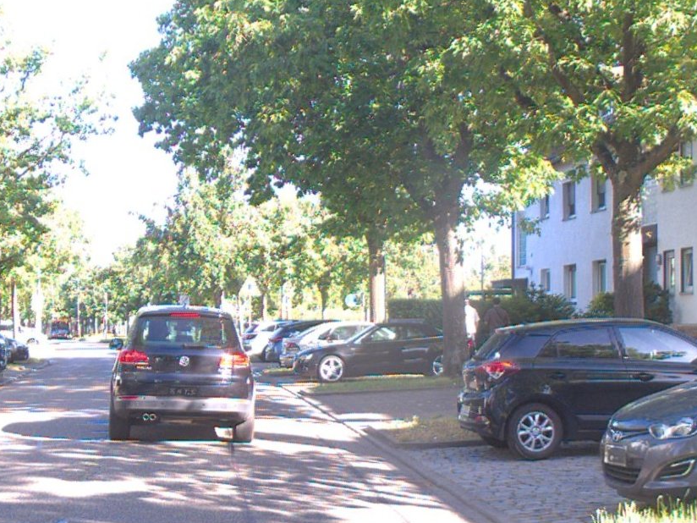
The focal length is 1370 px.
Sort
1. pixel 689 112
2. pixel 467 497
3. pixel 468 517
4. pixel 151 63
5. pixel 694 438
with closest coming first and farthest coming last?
pixel 694 438 < pixel 468 517 < pixel 467 497 < pixel 689 112 < pixel 151 63

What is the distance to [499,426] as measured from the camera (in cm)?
1533

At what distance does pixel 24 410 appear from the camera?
22519 millimetres

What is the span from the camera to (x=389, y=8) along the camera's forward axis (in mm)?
17600

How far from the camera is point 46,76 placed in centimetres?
4793

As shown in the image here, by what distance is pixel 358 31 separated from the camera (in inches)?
747

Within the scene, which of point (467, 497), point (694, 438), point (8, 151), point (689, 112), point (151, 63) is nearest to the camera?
point (694, 438)

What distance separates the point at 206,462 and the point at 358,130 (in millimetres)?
14580

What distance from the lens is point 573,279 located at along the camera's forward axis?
161ft

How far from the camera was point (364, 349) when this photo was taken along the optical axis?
33544mm

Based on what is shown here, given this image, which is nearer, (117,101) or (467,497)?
(467,497)

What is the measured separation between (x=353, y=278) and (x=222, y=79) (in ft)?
164

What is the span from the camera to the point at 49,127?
4482 centimetres

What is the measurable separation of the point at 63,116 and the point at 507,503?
35.6 m

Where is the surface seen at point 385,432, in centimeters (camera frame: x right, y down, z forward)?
(50, 225, 1885)

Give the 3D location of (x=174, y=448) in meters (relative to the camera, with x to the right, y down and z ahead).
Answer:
(-2.01, 2.07, 15.68)

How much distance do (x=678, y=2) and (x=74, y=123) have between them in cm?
3060

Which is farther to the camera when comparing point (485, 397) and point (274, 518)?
point (485, 397)

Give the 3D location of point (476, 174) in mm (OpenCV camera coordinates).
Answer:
(3072, -1981, 33438)

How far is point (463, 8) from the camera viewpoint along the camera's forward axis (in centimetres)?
2044

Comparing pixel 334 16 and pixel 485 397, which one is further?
pixel 334 16

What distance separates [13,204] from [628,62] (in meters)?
29.1

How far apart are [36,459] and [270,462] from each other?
99.5 inches
